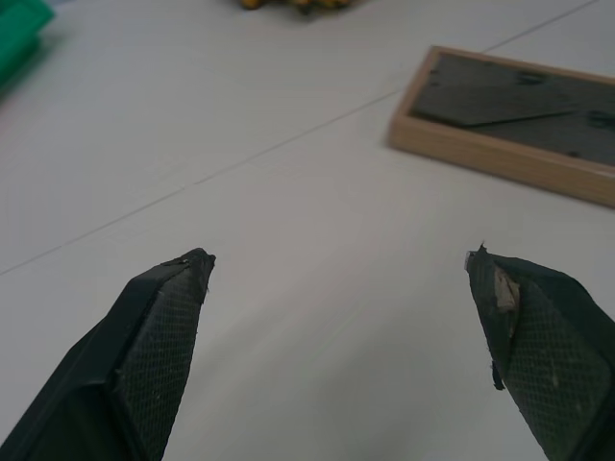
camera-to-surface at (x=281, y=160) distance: 26.4 cm
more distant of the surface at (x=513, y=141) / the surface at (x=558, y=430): the surface at (x=513, y=141)
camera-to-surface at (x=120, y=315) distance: 6.6 cm
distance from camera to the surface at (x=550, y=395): 6.8 cm
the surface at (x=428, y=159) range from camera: 25.7 cm
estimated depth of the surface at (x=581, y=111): 24.7 cm
